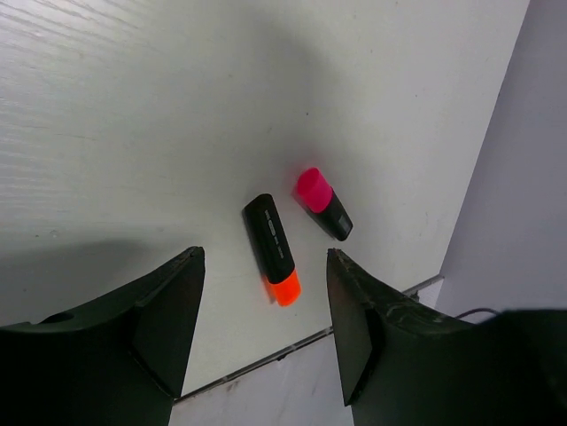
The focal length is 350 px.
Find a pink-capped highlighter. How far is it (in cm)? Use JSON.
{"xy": [314, 190], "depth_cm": 27.5}
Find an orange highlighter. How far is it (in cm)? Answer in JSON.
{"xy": [270, 246], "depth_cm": 26.0}
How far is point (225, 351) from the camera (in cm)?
27.8
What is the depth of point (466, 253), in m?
0.78
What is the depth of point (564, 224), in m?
0.67
